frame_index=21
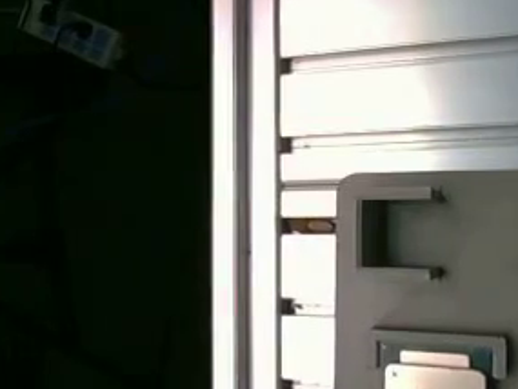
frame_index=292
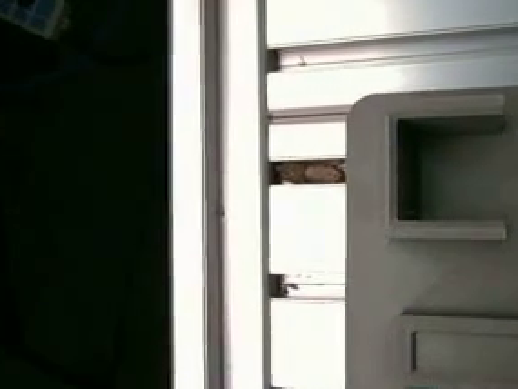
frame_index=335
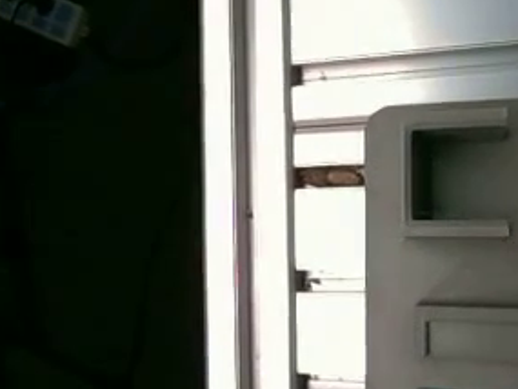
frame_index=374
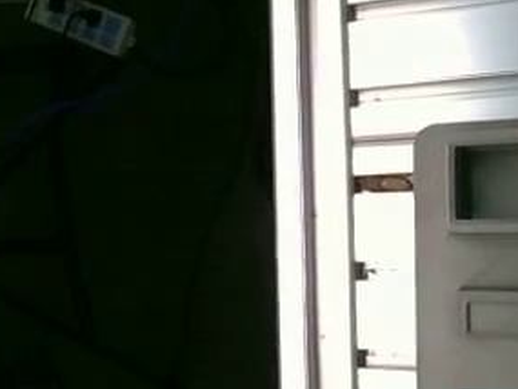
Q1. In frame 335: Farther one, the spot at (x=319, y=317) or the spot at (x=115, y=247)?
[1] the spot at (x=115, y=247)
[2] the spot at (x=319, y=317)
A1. 1

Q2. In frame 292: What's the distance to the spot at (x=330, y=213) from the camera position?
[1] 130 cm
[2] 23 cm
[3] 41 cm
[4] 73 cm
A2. 2

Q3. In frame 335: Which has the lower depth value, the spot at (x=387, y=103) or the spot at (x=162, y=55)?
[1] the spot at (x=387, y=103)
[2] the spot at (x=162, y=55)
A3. 1

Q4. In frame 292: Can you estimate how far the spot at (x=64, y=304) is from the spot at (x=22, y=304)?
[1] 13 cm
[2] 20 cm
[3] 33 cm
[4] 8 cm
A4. 4

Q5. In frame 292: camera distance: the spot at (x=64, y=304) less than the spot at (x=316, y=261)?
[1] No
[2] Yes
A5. 1

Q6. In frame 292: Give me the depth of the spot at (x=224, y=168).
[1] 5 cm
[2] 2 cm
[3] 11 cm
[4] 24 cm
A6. 4

